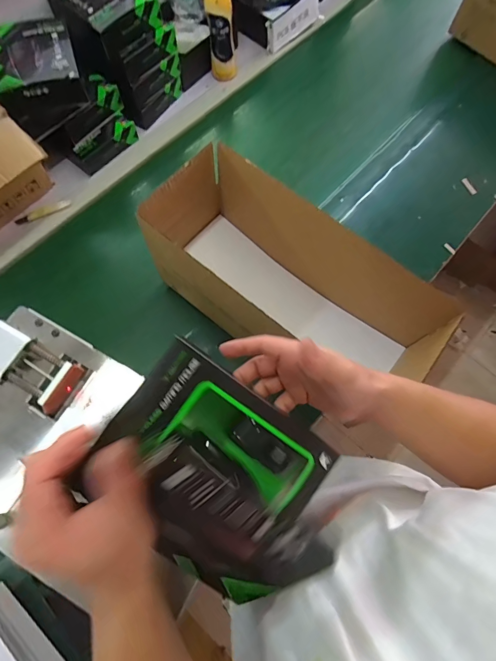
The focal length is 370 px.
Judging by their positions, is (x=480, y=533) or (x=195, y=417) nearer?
(x=480, y=533)

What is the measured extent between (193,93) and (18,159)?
1.765 ft

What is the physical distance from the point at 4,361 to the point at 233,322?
0.35m

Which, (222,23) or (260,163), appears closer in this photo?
(222,23)

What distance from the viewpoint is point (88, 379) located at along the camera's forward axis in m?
0.43

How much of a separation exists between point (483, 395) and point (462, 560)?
1461mm

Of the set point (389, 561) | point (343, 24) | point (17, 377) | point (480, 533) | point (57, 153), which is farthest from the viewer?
point (343, 24)

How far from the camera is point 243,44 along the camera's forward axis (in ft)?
3.38

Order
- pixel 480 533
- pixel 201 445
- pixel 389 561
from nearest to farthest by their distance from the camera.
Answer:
1. pixel 480 533
2. pixel 389 561
3. pixel 201 445

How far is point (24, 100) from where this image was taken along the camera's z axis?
2.376 feet

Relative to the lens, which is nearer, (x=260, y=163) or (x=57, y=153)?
(x=57, y=153)

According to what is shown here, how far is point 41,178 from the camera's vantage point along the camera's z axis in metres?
0.83

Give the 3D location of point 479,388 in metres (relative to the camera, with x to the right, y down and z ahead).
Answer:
(0.912, 0.230, 1.455)

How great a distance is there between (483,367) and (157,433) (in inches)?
61.93

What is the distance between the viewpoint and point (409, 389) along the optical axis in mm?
359

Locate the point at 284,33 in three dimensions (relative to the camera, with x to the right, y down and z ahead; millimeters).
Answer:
(99, -810, 1006)

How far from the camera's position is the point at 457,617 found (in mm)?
214

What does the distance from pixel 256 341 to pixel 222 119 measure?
3.109 feet

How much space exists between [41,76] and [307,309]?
680 mm

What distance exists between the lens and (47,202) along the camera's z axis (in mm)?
857

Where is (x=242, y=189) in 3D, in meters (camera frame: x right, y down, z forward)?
(-0.010, -0.257, 0.672)

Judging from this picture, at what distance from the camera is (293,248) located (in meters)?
0.72

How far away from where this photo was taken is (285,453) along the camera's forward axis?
0.34m
